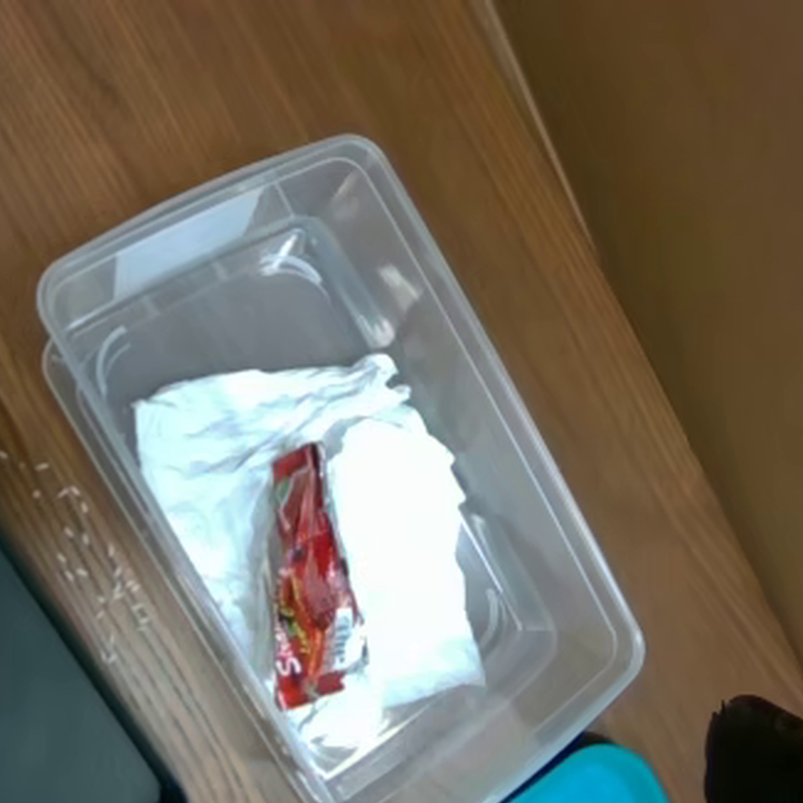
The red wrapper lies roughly 0.32 m from the fingertips.
